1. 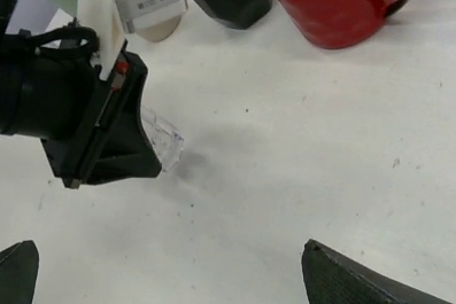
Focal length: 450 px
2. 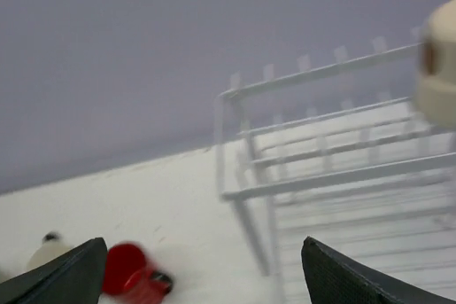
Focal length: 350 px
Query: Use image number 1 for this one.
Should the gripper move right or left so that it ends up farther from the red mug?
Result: left
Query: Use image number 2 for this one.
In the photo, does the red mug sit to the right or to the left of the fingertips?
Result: left
